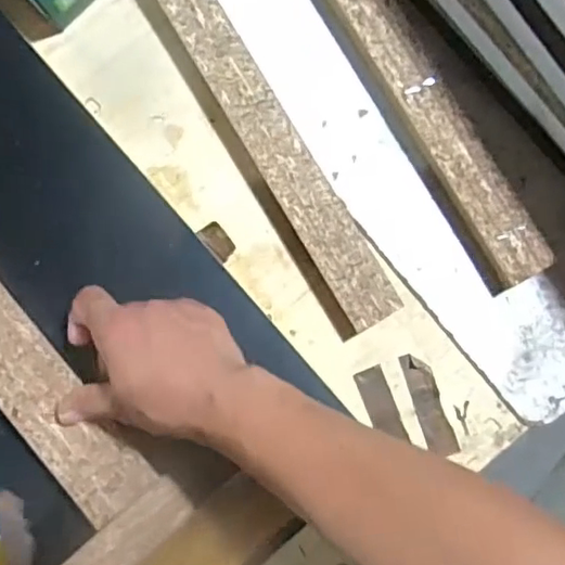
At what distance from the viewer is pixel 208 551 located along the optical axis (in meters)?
0.404

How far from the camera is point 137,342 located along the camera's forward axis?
13.86 inches

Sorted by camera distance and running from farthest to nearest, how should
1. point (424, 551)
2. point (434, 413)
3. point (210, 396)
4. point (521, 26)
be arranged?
point (434, 413) → point (521, 26) → point (210, 396) → point (424, 551)

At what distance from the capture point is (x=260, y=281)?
440 millimetres

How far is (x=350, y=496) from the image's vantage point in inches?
10.80

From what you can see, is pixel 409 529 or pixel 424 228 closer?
pixel 409 529

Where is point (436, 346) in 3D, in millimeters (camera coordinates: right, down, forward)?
(109, 45, 429)

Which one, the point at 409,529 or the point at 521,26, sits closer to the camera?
the point at 409,529

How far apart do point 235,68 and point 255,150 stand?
60 millimetres

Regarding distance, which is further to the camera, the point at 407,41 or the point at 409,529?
the point at 407,41

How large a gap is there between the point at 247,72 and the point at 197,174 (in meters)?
0.080

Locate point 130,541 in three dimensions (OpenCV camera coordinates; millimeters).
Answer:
(-96, 165, 392)

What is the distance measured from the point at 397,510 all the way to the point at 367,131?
27.7 centimetres

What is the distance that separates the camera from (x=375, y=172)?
1.453ft

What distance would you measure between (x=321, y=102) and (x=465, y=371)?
0.222 m

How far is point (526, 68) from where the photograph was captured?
15.85 inches

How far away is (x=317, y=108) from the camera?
0.453 meters

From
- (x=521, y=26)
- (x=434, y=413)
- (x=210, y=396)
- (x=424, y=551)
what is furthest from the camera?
(x=434, y=413)

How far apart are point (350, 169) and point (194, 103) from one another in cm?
12.4

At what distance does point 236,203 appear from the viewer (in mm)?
446

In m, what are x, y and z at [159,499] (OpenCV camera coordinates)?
(-0.078, 0.138, 0.392)

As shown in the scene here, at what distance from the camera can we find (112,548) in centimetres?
39.4

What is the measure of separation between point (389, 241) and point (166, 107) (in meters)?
0.190
